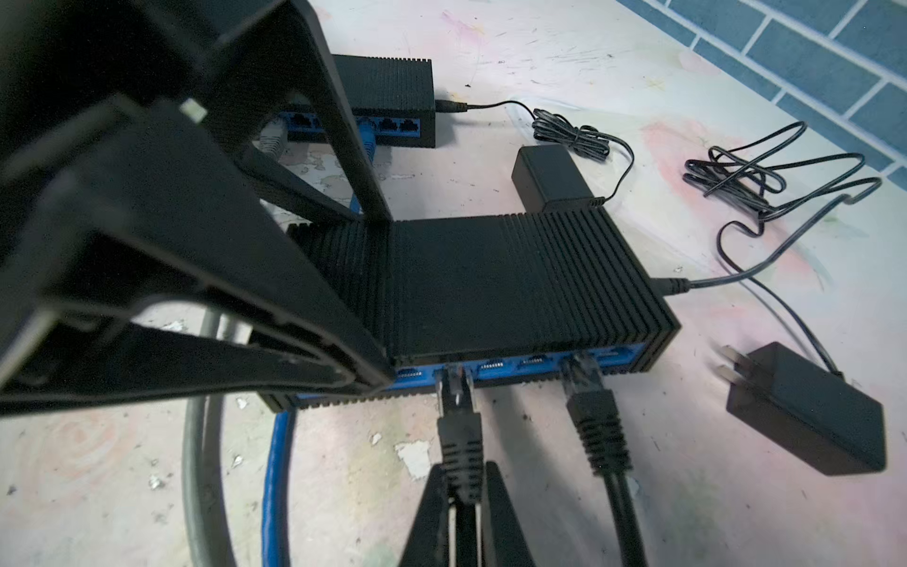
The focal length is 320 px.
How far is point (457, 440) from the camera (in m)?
0.092
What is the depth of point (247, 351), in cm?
8.1
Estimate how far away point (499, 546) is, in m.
0.063
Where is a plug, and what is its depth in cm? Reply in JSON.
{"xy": [789, 398], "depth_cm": 14.5}
